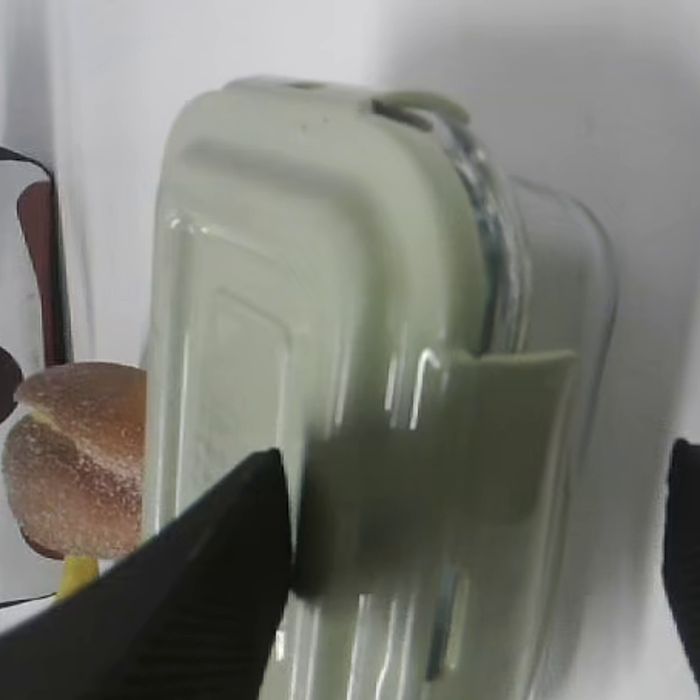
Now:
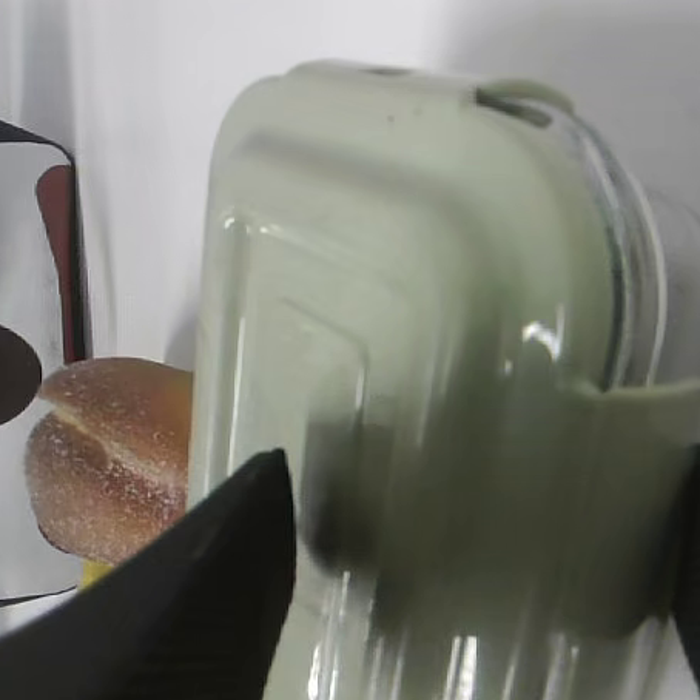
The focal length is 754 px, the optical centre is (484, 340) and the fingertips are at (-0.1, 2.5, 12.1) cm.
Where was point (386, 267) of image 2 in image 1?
[300, 258]
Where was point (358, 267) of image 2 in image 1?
[279, 259]
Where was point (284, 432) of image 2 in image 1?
[224, 414]
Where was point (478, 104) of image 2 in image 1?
[375, 112]
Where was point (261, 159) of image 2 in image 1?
[201, 166]
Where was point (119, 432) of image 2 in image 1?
[89, 429]
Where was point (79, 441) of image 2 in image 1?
[52, 439]
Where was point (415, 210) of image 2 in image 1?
[322, 207]
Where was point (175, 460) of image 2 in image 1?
[142, 454]
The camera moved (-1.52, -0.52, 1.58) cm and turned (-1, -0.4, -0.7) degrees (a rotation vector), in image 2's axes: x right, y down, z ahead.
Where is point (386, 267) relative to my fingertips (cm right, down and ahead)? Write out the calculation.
Match in image 1: (300, 258)
Lens distortion: small
Corrected for the turn = (300, 258) rotated by (1, 0.4, 0.7) degrees = (306, 243)
Disparity in x = 306 − 386 = -80 px
Pixels from centre = 306 − 484 = -178 px
Depth = (focal length × move right − pixels from centre × move ahead) ÷ disparity = (754 × (-1.52) − (-178) × 1.58) ÷ (-80) = (-1146.08 − (-281.24)) ÷ (-80) = -864.84 ÷ (-80) = 10.8 cm
Right of the camera = (x − centre x) × depth ÷ focal length = (386 − 484) × 10.8 ÷ 754 = -1.4 cm
Down from the camera = (y − centre y) × depth ÷ focal length = (267 − 340) × 10.8 ÷ 754 = -1.0 cm
From the fingertips = (right, down, depth) − fingertips = (-1.4, -1.0, 10.8) − (-0.1, 2.5, 12.1) = (-1.3, -3.5, -1.3) cm
Would closing now pinch that exact spot? no
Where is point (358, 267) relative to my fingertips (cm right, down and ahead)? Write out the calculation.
Match in image 1: (279, 259)
Lens distortion: small
Corrected for the turn = (279, 259) rotated by (1, 0.4, 0.7) degrees = (285, 243)
Disparity in x = 285 − 358 = -73 px
Pixels from centre = 285 − 484 = -199 px
Depth = (focal length × move right − pixels from centre × move ahead) ÷ disparity = (754 × (-1.52) − (-199) × 1.58) ÷ (-73) = (-1146.08 − (-314.42)) ÷ (-73) = -831.66 ÷ (-73) = 11.4 cm
Right of the camera = (x − centre x) × depth ÷ focal length = (358 − 484) × 11.4 ÷ 754 = -1.9 cm
Down from the camera = (y − centre y) × depth ÷ focal length = (267 − 340) × 11.4 ÷ 754 = -1.1 cm
From the fingertips = (right, down, depth) − fingertips = (-1.9, -1.1, 11.4) − (-0.1, 2.5, 12.1) = (-1.8, -3.6, -0.7) cm
Would closing now pinch that exact spot? no
